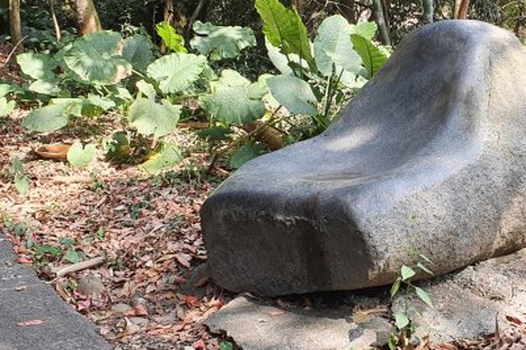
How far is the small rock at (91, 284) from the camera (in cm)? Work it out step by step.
Edges: (78, 286), (104, 286)
Physical size ≈ 10.9 cm
Apparent size = 104 - 78 = 26 px
Focal length ≈ 820 px
Depth = focal length * physical size / apparent size = 820 * 10.9 / 26 = 343.8 cm
